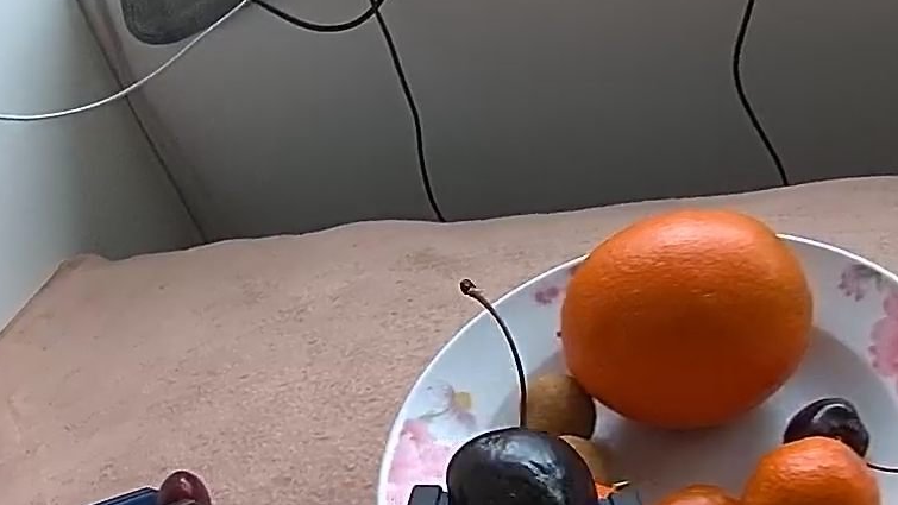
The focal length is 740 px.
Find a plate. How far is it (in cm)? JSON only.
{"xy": [889, 351], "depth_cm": 20.6}
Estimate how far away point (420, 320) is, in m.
0.32
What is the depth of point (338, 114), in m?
0.51
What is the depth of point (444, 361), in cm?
24.7
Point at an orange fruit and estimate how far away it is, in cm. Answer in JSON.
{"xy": [690, 313], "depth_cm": 19.3}
